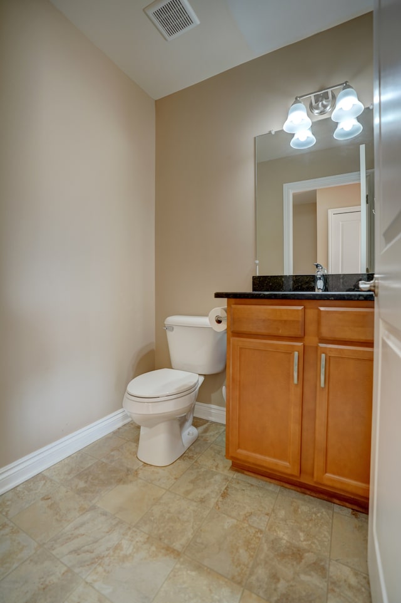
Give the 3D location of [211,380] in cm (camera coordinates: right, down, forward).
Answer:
(8, 58, 195)

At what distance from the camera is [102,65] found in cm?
172

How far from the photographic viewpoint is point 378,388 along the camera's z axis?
75 cm

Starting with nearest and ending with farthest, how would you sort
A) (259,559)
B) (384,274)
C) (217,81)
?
(384,274) < (259,559) < (217,81)

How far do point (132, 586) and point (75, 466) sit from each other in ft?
2.47

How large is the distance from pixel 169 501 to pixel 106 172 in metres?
1.91

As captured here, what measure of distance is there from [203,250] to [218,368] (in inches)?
33.4

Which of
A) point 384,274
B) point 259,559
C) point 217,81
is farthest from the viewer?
point 217,81

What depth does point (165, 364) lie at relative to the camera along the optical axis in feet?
7.07

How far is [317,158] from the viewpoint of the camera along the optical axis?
1.59m

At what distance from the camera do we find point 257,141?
1.74m

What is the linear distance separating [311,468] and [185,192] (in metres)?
1.89

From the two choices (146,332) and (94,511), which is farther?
(146,332)

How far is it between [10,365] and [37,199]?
0.85 meters

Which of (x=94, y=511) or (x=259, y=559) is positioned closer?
(x=259, y=559)

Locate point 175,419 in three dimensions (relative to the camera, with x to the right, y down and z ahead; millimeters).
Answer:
(-140, 664, 1496)

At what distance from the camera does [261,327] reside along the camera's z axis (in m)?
1.21

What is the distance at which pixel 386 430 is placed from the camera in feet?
2.05

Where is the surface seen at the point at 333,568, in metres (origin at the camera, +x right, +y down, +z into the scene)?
(0.45, 0.91, 0.90)

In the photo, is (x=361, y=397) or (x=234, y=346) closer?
(x=361, y=397)

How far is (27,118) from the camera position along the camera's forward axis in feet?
4.36

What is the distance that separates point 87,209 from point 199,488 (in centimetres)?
166

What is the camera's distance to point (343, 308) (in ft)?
3.46
